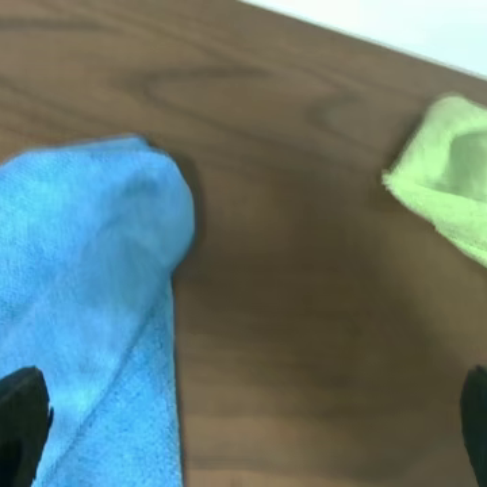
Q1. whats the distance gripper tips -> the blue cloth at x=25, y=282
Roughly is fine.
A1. 7 in

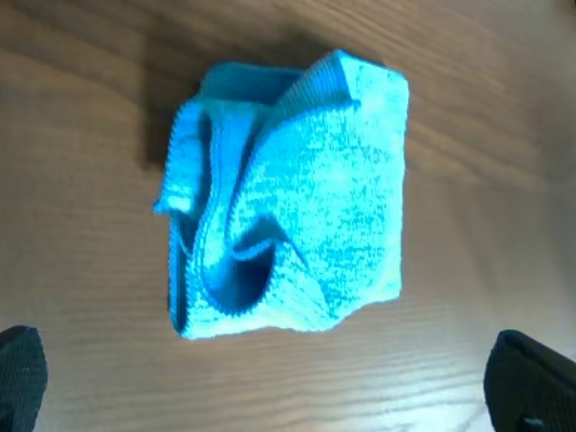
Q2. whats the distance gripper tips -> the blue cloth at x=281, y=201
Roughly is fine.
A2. 5 in

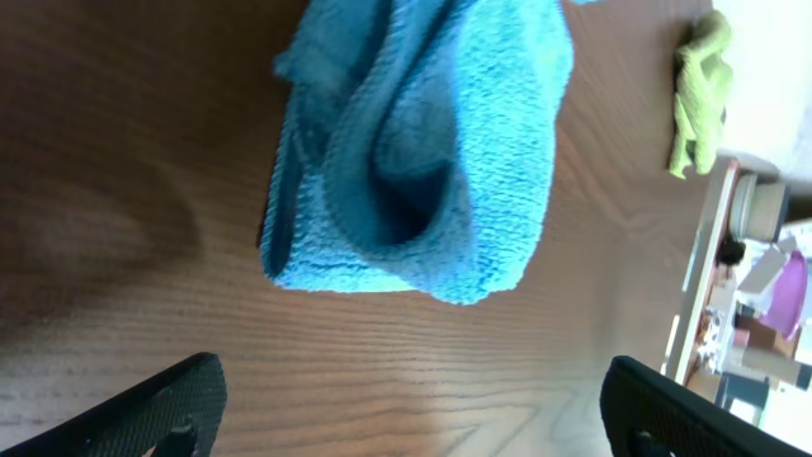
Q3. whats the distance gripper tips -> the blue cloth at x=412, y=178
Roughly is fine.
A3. 2 in

